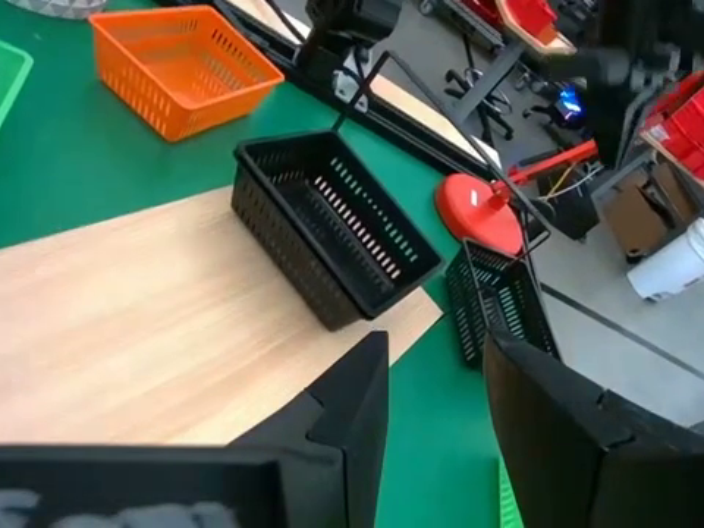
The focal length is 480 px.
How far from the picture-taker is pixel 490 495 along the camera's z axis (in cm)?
40.2

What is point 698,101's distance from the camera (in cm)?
242.7

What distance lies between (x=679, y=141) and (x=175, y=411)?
305.4 cm

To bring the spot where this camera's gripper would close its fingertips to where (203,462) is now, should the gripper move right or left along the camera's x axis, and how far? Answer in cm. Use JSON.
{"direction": "left", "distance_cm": 3.0}

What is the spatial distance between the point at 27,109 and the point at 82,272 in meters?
0.18

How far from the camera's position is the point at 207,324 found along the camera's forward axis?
0.32 metres

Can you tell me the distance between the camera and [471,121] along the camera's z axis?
124.17 inches

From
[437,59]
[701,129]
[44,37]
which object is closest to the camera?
[44,37]

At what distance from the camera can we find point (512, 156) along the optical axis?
10.419ft

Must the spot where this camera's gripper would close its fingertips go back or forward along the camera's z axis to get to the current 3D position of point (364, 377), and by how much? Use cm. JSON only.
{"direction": "back", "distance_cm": 3.0}

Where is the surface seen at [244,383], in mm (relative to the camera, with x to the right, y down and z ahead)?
(-68, 76, 307)

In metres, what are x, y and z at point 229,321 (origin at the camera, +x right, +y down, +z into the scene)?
(-0.082, 0.039, 0.327)

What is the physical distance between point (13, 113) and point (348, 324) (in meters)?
0.30

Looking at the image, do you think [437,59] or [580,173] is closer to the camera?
[580,173]

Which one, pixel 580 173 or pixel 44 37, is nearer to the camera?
pixel 44 37

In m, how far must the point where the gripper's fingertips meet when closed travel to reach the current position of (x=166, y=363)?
0.23

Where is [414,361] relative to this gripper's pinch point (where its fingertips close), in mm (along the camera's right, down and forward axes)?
(41, 74, 340)

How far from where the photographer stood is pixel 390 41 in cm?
328.2

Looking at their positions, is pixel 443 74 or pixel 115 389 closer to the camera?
pixel 115 389

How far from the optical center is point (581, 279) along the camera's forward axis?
275.8cm

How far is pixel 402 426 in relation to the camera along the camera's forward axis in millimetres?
396

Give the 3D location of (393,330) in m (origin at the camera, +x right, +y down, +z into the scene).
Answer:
(0.036, 0.057, 0.401)

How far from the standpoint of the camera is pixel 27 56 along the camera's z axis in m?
0.34

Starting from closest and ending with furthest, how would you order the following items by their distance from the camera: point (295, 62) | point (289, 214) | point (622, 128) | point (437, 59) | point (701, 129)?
point (289, 214)
point (622, 128)
point (295, 62)
point (701, 129)
point (437, 59)

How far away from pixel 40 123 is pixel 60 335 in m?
0.20

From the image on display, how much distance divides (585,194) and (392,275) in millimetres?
3057

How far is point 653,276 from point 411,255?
332.0 cm
